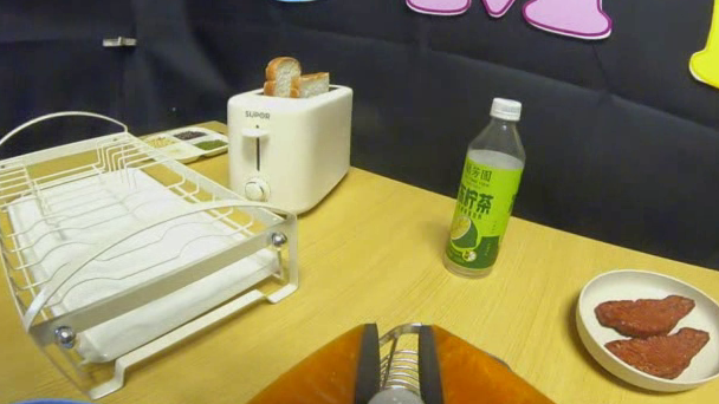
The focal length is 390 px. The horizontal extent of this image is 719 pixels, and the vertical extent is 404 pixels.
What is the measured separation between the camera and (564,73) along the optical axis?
512 millimetres

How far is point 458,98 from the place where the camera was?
1.993 ft

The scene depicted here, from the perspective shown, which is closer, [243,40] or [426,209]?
[426,209]

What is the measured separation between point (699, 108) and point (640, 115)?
114 millimetres

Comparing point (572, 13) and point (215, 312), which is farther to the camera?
point (572, 13)

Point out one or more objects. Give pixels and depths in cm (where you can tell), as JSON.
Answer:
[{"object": "white toaster", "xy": [290, 145], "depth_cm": 45.0}, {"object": "white plate", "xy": [707, 314], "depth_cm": 28.1}, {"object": "green-labelled bottle", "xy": [486, 193], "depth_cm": 35.6}, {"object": "white wire dish rack", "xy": [134, 249]}, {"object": "wooden table", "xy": [358, 261], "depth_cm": 43.1}, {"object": "basket", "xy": [401, 364]}]

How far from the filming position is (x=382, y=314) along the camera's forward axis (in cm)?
34.5

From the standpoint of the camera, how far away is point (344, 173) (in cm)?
64.4

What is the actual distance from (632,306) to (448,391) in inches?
13.66

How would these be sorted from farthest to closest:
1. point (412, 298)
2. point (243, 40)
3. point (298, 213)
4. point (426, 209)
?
point (243, 40) → point (426, 209) → point (298, 213) → point (412, 298)

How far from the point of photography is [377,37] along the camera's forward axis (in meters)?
0.628

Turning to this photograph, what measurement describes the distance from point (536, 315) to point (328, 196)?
1.200 feet

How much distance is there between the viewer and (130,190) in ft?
1.671

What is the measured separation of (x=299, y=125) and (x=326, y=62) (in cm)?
32.2

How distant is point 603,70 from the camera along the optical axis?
0.480 metres

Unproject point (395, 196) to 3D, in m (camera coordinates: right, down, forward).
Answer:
(0.057, -0.009, 0.613)

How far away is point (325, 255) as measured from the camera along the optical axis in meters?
0.439

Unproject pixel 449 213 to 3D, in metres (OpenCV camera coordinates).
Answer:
(0.134, 0.020, 0.568)
